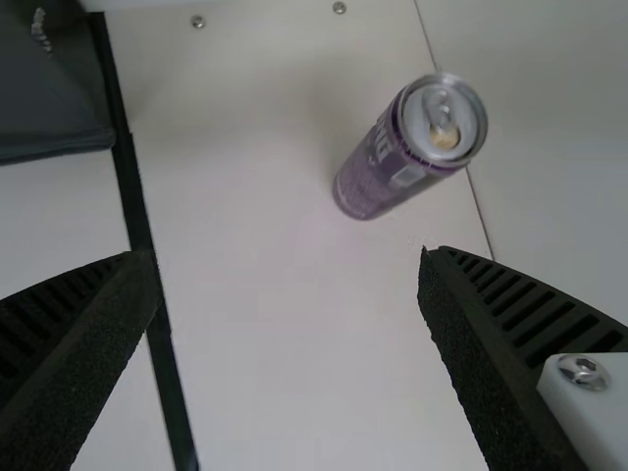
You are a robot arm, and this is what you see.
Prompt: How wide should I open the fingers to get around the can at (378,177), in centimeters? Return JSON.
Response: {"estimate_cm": 5.1}

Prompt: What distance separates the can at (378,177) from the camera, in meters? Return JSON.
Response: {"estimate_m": 0.253}

